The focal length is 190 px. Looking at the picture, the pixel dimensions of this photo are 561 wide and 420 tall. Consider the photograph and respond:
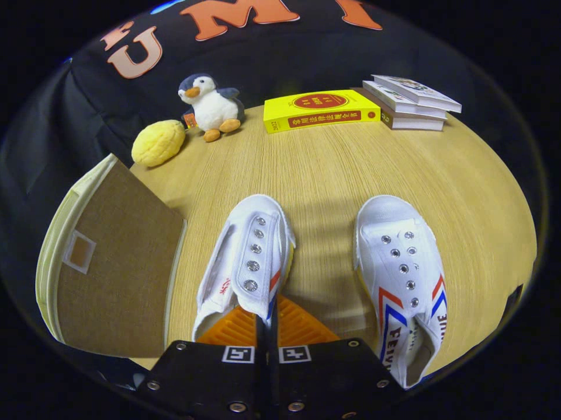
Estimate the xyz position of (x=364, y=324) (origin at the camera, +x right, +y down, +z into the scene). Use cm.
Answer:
(8.7, 12.8, 14.5)

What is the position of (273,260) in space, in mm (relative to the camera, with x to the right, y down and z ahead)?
(-5, 46, 148)

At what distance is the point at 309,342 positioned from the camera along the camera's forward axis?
0.250 feet

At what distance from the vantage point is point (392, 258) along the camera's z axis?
146mm

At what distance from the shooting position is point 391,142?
29.7 centimetres

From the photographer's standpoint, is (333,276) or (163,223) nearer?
(333,276)

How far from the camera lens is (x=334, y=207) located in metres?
0.242

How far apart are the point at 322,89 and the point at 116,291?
757mm

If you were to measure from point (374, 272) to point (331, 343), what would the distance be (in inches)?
3.86

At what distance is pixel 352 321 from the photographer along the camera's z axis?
0.150m

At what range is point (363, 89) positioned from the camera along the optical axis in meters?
0.415

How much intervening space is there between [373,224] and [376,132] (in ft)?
0.870

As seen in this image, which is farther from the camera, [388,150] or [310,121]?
[310,121]

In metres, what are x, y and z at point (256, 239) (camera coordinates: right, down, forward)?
(-0.020, 0.028, 0.156)

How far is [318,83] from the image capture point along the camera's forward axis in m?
0.496

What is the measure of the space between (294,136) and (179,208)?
0.900 ft

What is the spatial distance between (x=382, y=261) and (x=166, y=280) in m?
0.262

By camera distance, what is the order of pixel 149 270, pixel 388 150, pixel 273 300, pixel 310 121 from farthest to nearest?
1. pixel 310 121
2. pixel 388 150
3. pixel 149 270
4. pixel 273 300

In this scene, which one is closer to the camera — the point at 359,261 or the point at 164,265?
the point at 359,261

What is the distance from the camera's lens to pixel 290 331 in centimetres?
8.9

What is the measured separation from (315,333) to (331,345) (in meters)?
0.022

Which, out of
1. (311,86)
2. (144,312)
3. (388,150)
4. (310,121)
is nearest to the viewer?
(144,312)

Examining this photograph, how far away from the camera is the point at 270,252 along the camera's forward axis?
0.150m
